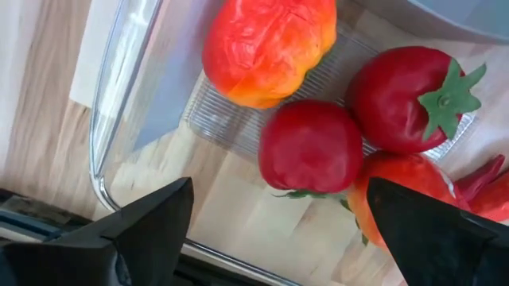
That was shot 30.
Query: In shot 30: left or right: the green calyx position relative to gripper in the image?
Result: right
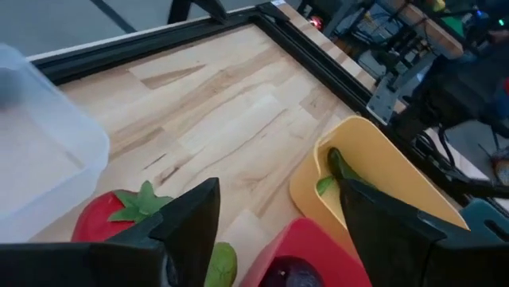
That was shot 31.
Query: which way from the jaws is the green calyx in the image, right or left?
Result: left
